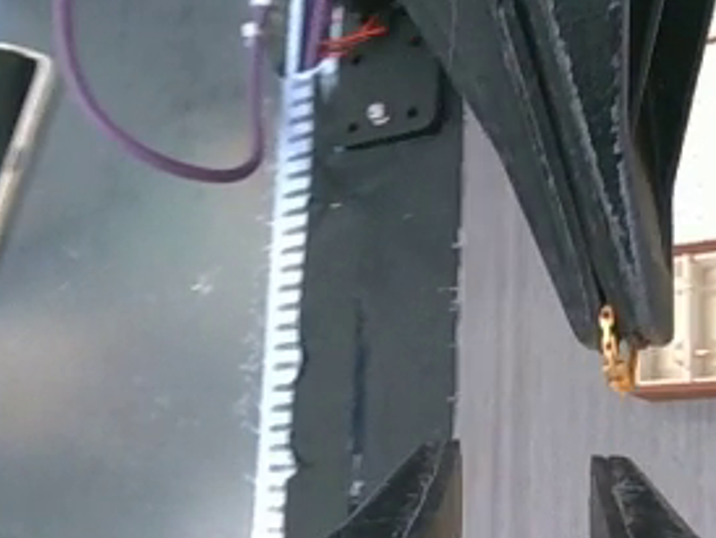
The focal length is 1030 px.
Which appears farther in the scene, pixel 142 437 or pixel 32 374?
pixel 32 374

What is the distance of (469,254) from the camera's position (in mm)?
509

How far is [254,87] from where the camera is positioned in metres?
0.630

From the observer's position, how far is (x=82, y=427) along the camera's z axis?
670 millimetres

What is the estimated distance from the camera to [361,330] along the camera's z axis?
0.539 m

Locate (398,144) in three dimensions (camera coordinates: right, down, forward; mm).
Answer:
(23, -65, 553)

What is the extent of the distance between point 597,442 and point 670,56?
282 millimetres

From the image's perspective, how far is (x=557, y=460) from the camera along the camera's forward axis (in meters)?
0.449

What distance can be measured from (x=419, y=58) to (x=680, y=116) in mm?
374

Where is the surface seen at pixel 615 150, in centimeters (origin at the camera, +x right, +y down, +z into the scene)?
(3.9, -1.8, 15.5)

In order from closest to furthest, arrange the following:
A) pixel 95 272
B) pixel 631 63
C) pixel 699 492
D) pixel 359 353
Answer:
pixel 631 63
pixel 699 492
pixel 359 353
pixel 95 272

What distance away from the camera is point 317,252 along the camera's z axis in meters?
0.572

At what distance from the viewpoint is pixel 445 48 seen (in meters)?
0.157

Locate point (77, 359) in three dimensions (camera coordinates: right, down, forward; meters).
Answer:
(-0.176, 0.059, 0.689)

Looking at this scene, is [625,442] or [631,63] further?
[625,442]

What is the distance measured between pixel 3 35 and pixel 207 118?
255 millimetres

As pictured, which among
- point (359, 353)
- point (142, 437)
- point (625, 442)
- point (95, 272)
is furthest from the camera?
point (95, 272)

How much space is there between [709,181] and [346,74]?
0.239m

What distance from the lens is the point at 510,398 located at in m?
0.473

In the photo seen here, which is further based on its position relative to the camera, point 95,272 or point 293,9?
point 95,272

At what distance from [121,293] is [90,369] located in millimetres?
52

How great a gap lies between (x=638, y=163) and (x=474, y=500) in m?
0.336

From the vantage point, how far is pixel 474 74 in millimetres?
157
